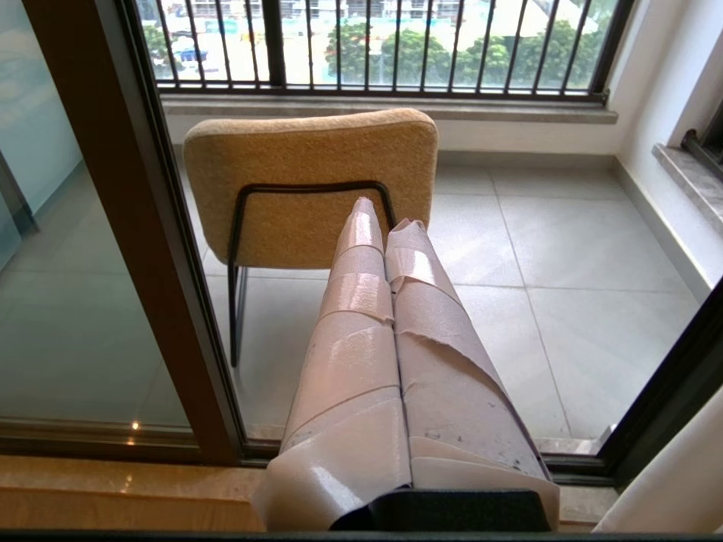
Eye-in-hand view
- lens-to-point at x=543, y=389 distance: 154 cm.
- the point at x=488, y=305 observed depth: 179 cm.
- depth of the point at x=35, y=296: 89 cm.
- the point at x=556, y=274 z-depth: 190 cm.
